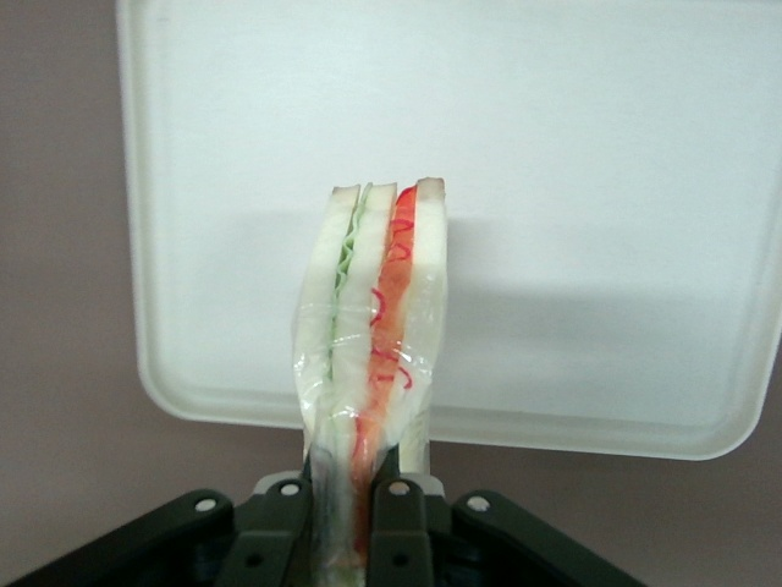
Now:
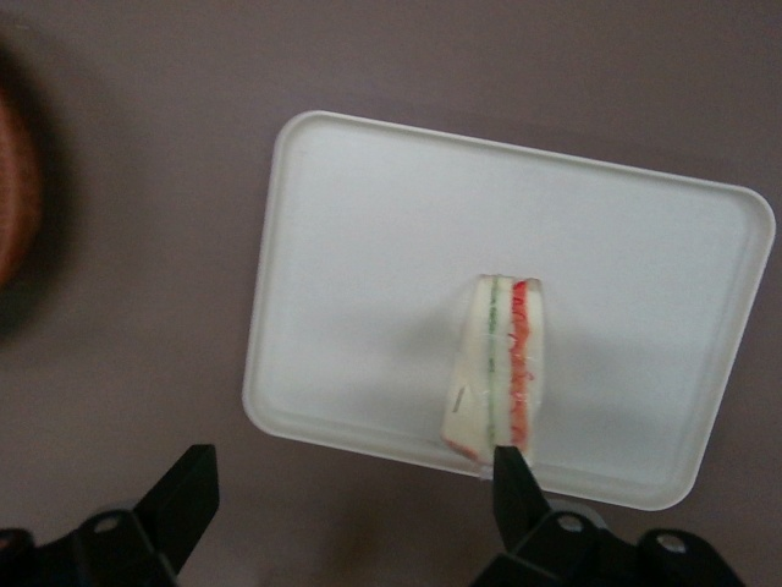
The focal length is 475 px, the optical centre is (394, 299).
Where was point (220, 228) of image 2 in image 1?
[72, 147]
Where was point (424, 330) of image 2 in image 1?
hidden
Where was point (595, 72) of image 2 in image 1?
out of view
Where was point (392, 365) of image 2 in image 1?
hidden
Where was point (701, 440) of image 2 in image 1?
[763, 357]
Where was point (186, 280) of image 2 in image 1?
[41, 227]
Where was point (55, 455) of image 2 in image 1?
out of view
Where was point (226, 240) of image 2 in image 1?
[83, 163]
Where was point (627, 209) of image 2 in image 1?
[631, 38]
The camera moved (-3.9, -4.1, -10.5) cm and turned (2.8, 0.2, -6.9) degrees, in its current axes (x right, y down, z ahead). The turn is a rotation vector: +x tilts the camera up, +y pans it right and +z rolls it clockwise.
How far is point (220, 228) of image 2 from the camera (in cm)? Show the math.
In image 1: (72, 147)
Lens distortion: small
Without the rotation = (72, 147) rotated by (-2.8, -0.2, 6.9) degrees = (94, 135)
Shift in x = 94 - 220 = -126 px
Pixels from centre = 94 - 394 = -300 px
Depth = (focal length * move right - pixels from centre * move ahead) / shift = (475 * (-3.9) - (-300) * (-10.5)) / (-126) = (-1852.5 - 3150) / (-126) = -5002.5 / (-126) = 39.7 cm
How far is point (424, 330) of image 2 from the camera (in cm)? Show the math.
In image 1: hidden, so can't triangulate
Depth ~ 38.9 cm
